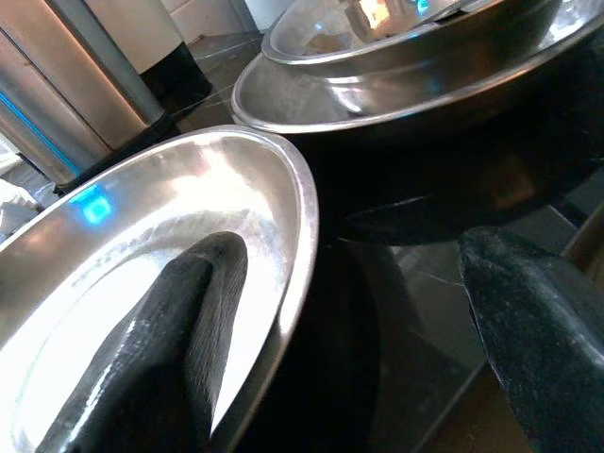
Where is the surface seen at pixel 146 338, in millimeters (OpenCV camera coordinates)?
(-24, 18, 58)

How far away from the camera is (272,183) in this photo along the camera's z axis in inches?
6.02

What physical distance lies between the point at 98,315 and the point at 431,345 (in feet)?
0.489

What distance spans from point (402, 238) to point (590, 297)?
74 mm

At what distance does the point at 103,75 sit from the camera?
28.0cm

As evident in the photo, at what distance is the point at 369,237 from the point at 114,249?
0.139m

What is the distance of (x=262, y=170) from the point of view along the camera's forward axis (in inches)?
6.10

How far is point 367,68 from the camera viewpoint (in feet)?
0.484

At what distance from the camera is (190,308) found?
0.064 metres

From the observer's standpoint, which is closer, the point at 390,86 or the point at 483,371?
the point at 483,371

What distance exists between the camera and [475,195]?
135mm

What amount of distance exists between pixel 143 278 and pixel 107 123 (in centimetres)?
17.7

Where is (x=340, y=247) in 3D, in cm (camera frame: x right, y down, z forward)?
(1.6, 1.0, 14.3)

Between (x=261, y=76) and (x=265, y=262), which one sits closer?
(x=265, y=262)

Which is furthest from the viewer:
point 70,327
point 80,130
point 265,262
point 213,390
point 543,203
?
point 80,130

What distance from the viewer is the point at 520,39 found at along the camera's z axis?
13.1 centimetres

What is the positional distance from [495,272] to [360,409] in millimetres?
50

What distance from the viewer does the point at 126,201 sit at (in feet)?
0.662

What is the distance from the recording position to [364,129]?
13.5 centimetres

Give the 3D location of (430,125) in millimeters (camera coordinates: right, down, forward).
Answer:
(49, -35, 138)

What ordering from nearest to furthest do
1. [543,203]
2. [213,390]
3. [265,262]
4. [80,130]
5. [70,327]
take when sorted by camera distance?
[213,390] < [543,203] < [265,262] < [70,327] < [80,130]

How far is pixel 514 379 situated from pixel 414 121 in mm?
89

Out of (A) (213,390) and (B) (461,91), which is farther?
(B) (461,91)
